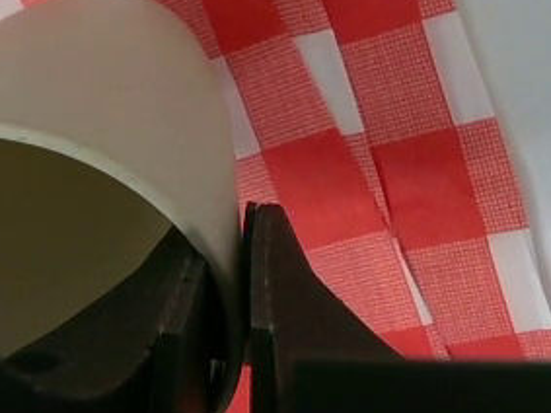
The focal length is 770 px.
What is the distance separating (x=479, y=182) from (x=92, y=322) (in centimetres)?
15.2

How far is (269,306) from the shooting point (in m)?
0.095

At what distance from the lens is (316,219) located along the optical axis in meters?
0.233

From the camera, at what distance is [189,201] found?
11.7 centimetres

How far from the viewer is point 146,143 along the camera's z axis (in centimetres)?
12.2

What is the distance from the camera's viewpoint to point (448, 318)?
23.2cm

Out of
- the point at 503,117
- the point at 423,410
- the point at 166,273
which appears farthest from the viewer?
the point at 503,117

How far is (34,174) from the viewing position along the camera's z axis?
185mm

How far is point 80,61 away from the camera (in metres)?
0.142

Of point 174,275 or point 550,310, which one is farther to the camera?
point 550,310

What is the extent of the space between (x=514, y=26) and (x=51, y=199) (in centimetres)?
13.0

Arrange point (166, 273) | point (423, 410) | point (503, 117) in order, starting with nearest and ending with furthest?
1. point (423, 410)
2. point (166, 273)
3. point (503, 117)

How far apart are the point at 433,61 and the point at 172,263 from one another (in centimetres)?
12.6

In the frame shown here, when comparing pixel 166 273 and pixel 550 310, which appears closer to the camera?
pixel 166 273

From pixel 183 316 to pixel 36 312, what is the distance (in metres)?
0.088

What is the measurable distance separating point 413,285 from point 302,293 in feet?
0.452

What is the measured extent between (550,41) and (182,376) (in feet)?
0.541

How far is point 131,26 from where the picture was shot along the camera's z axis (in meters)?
0.182

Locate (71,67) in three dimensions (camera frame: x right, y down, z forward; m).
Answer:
(-0.038, -0.026, 0.138)

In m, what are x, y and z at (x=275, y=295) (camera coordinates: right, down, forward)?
(0.000, 0.011, 0.098)

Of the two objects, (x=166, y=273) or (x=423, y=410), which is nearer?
(x=423, y=410)

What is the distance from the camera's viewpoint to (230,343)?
3.29 inches

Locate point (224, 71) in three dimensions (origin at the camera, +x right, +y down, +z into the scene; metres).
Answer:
(-0.015, -0.041, 0.226)
